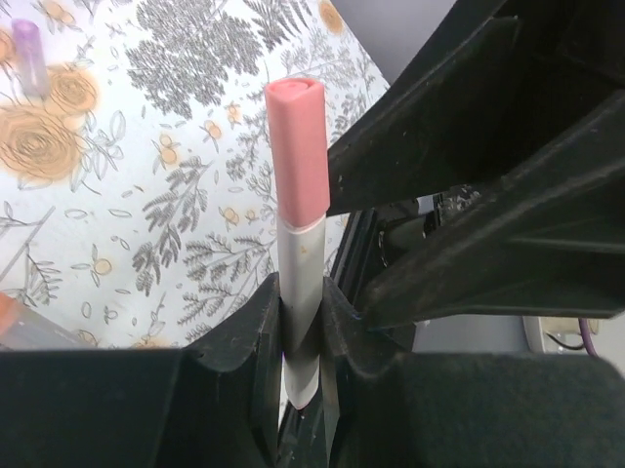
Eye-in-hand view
Input: At what distance from the camera does the point at x=71, y=89 appear?
Output: 22.9 cm
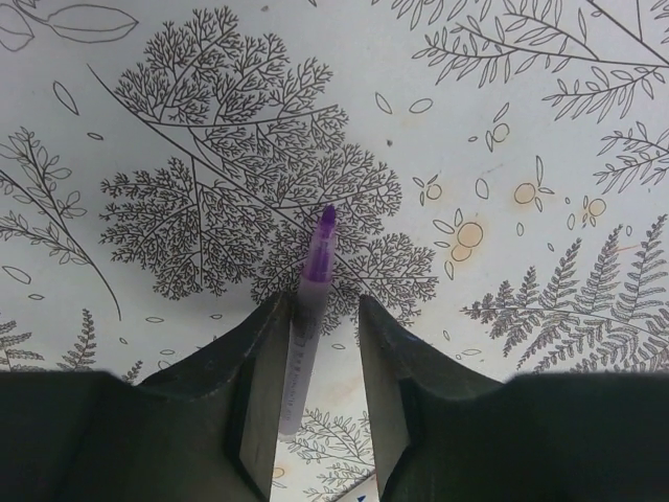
Input: At what distance from the camera does the point at x=398, y=156 appear?
Output: 13.2 cm
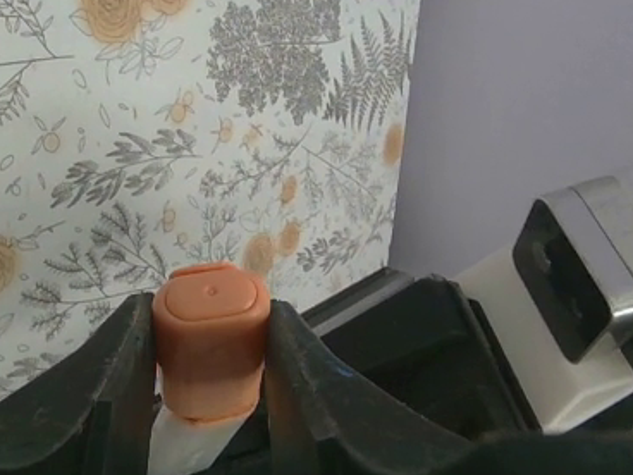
Input: At what distance from the camera does the point at x=71, y=431 appear?
Output: 7.3 cm
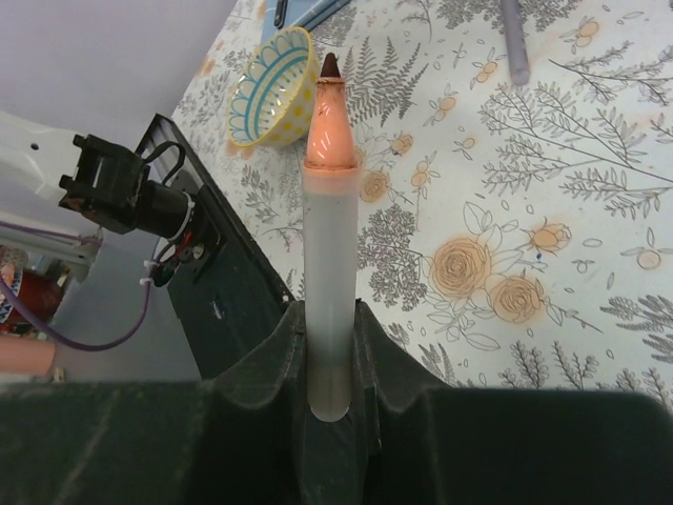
Input: At what distance from the camera does the point at x=174, y=485 appear?
Output: 3.1 cm
